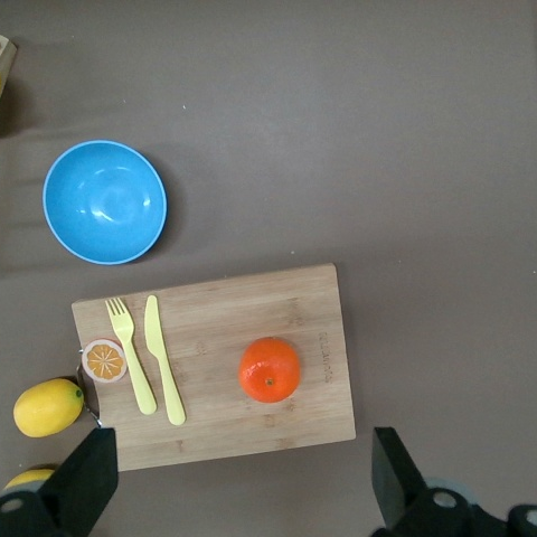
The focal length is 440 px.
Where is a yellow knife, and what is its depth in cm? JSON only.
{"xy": [153, 332], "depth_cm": 53.8}
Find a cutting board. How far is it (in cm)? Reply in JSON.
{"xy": [210, 319], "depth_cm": 53.9}
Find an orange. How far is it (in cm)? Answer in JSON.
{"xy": [267, 374], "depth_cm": 49.3}
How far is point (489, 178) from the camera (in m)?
0.52
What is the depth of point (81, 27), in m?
0.48
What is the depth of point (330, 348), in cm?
54.9
